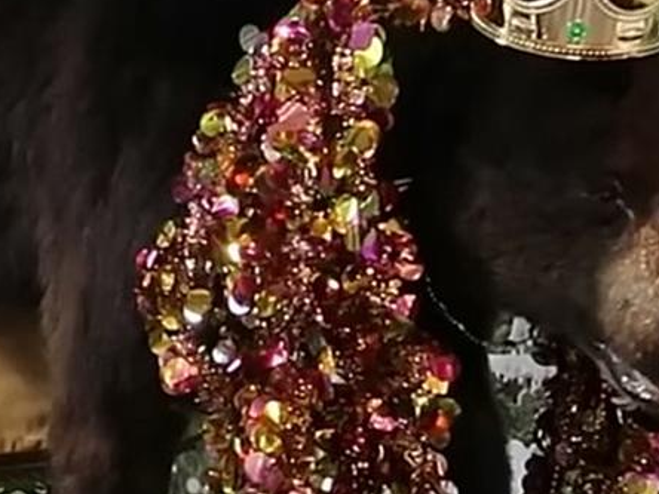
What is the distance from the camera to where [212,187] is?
1451 millimetres

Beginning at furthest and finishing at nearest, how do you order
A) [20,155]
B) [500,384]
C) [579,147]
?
[500,384]
[20,155]
[579,147]

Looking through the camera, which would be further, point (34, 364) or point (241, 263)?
point (34, 364)

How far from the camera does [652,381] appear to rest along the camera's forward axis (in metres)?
1.40

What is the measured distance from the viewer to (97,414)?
5.27 ft

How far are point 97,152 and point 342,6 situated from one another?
32 cm

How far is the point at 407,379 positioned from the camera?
4.68 ft

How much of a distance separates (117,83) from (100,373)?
0.24 metres

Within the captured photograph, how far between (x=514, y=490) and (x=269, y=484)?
0.61 metres

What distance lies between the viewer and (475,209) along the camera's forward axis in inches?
57.6

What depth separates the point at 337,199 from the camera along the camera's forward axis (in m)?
1.40

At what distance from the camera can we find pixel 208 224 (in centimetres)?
144

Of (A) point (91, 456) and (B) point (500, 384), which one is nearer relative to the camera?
(A) point (91, 456)

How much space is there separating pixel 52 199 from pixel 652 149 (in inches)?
22.2

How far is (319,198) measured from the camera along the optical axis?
1.41m

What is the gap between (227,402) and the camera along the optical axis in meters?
1.45

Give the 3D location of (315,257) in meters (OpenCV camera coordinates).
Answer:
(-0.01, 0.01, 1.41)

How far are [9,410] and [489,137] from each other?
0.64m

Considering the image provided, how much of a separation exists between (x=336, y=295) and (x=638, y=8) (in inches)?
11.6

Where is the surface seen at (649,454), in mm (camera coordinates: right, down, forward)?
(249, 161, 1512)

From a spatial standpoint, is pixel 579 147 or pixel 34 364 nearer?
pixel 579 147

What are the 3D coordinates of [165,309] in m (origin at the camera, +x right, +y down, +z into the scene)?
(-0.12, 0.05, 1.48)

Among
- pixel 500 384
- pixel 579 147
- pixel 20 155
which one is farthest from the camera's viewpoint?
pixel 500 384
